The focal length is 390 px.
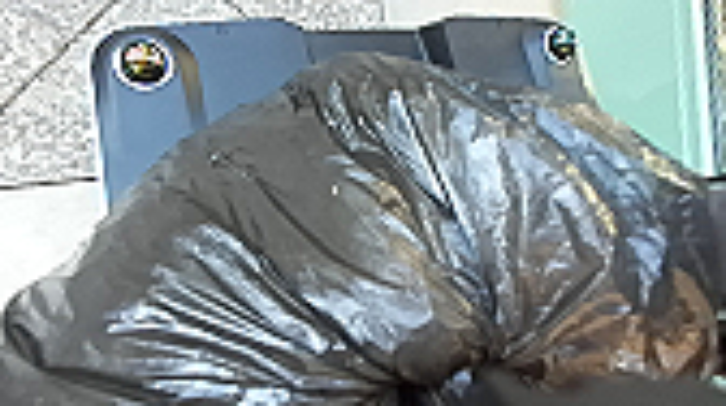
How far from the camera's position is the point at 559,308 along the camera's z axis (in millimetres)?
121

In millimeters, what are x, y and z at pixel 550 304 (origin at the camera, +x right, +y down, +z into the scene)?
(58, 31, 121)

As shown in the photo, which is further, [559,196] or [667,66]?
[667,66]

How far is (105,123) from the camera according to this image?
1.341 feet

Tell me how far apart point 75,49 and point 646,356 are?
0.835 metres

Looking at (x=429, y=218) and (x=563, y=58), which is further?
(x=563, y=58)

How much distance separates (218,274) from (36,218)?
67.8cm

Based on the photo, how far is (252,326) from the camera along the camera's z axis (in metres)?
0.118

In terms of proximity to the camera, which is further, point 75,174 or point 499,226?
point 75,174

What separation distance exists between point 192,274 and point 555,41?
65.1cm

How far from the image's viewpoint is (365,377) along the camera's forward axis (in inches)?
4.47

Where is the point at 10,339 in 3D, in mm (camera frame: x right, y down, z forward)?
(-116, 45, 129)

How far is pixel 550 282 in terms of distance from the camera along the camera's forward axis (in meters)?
0.122

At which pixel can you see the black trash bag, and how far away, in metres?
[291, 218], 0.130 metres

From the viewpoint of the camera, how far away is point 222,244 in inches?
5.05

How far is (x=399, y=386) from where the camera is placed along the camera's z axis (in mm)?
115

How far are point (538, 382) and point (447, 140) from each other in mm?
81

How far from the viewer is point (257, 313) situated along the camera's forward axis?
11.9 cm
